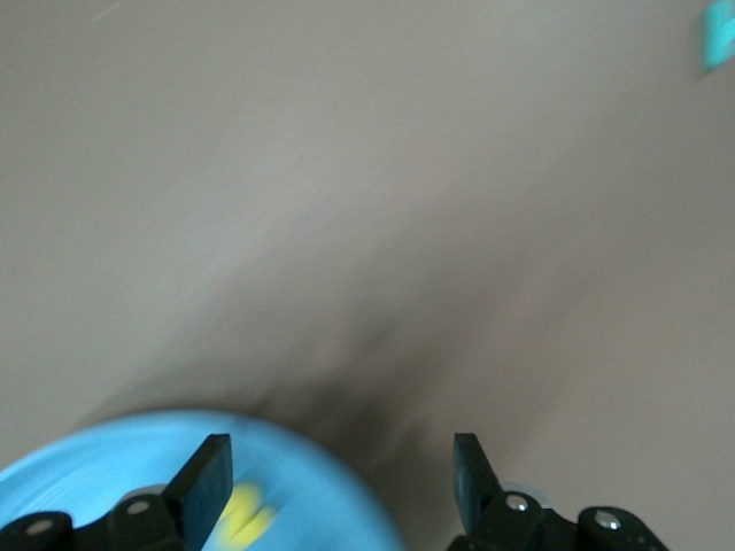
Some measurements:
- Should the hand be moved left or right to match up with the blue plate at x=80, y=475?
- Left.
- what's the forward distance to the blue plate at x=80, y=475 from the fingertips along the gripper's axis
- 1.1 cm.
